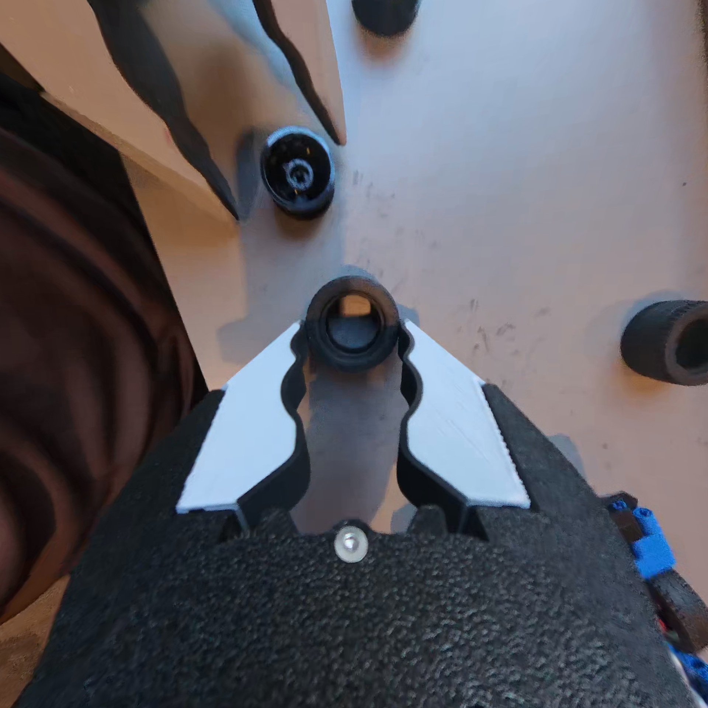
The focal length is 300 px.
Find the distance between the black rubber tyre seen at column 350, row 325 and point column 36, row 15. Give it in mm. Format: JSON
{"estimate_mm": 128}
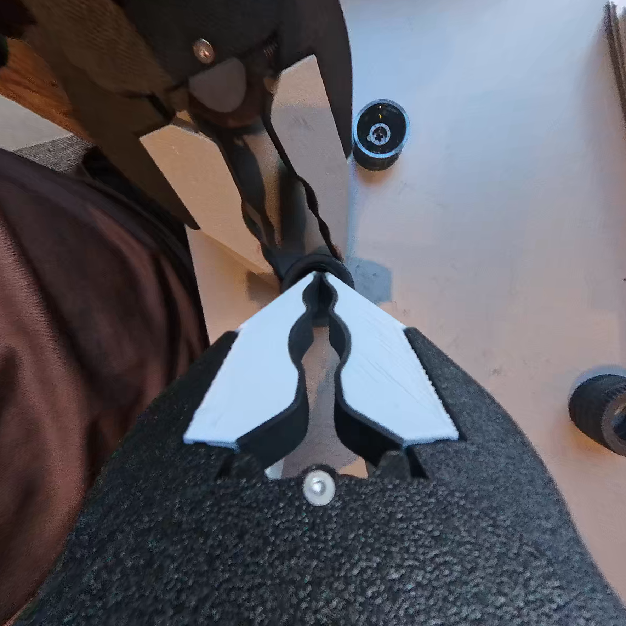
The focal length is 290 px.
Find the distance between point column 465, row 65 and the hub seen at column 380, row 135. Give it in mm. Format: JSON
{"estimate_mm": 66}
